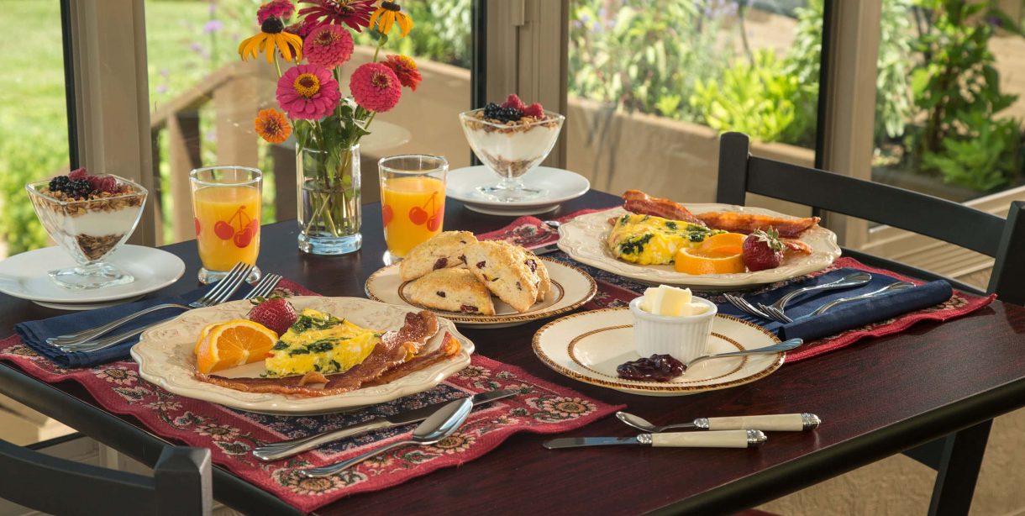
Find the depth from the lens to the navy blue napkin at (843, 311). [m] 1.524 m
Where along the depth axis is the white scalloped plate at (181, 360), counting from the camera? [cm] 137.3 cm
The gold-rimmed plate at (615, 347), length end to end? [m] 0.206 m
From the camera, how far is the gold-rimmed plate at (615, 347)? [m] 1.445 m
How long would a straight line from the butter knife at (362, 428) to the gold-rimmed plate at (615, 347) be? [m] 0.257 m
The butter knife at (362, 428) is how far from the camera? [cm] 128.9 cm
